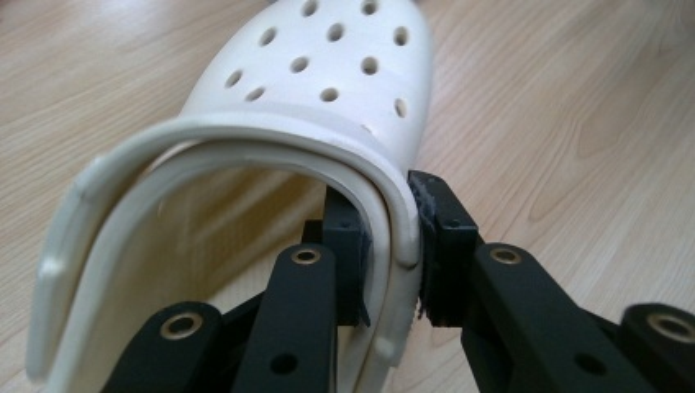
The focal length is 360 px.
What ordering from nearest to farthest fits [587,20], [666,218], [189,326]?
[189,326]
[666,218]
[587,20]

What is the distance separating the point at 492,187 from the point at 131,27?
223mm

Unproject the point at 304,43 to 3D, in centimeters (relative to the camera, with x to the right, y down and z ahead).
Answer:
(-1.6, -5.6, 12.9)

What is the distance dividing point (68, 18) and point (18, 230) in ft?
0.395

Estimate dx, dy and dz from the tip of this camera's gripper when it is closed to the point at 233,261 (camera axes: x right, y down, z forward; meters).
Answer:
(-0.063, 0.028, 0.054)

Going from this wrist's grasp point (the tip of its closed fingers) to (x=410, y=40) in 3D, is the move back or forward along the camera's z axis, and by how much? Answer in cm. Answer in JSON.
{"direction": "forward", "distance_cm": 2.5}

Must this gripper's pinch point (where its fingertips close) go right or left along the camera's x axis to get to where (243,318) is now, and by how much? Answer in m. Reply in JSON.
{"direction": "left", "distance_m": 0.030}

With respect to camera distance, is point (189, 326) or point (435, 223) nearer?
point (189, 326)

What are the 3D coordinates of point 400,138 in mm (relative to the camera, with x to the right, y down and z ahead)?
(16, -18, 108)

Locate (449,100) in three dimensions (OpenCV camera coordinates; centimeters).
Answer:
(6.2, -5.9, 21.6)

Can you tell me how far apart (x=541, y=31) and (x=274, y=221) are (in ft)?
0.749

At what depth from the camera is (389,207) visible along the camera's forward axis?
85 mm

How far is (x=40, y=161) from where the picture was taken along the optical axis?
0.548 feet

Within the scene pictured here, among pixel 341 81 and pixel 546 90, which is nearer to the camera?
pixel 341 81

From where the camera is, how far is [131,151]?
0.077 metres

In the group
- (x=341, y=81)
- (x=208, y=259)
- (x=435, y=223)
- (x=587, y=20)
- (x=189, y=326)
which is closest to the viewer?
(x=189, y=326)

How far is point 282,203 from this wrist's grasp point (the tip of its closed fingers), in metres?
0.079

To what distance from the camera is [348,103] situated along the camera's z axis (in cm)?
10.7

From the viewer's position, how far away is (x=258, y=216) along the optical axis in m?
0.174

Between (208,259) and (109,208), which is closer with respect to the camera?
(109,208)

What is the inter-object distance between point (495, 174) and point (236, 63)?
150 millimetres

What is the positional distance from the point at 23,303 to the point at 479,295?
0.587 ft

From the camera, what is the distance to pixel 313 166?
8.2 cm

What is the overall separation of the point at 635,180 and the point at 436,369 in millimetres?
172

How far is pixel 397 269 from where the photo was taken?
0.287 feet

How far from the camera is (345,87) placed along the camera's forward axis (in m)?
0.112

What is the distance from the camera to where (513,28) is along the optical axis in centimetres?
24.7
